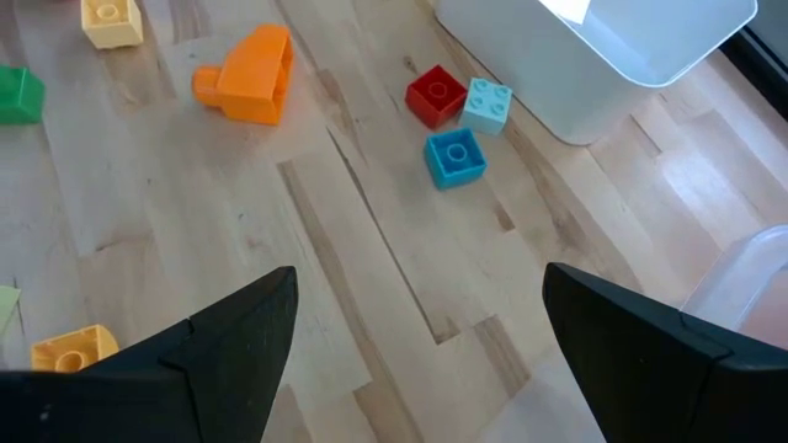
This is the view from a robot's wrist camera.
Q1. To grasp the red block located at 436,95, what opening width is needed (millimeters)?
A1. 39 millimeters

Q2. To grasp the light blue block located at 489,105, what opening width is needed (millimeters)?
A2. 31 millimeters

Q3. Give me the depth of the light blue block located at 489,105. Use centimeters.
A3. 28.9 centimeters

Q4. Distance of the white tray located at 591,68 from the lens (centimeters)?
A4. 24.4 centimeters

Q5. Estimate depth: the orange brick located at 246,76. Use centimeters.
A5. 26.5 centimeters

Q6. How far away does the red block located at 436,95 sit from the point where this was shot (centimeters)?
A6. 29.4 centimeters

